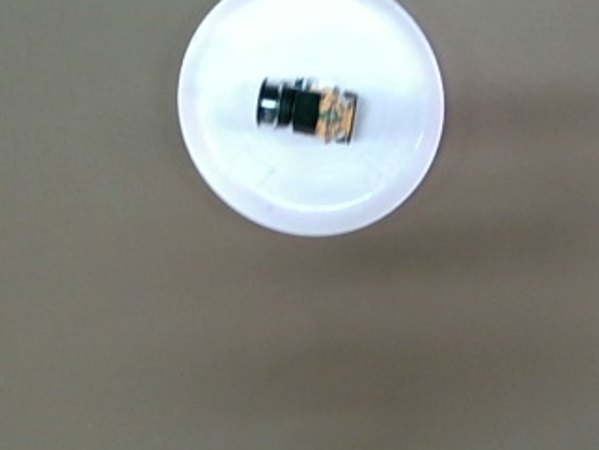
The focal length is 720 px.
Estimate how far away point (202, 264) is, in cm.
55.4
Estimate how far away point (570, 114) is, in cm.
52.0
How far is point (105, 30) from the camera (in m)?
0.503
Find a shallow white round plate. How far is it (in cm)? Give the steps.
Pixel: (327, 27)
Edges: (178, 101), (443, 101)
Size in the image = 443 - 178 = 265 px
Real size ≈ 18.4 cm
Distance from the camera = focal length × real size / size in the image = 720 × 18.4 / 265 = 50.0 cm
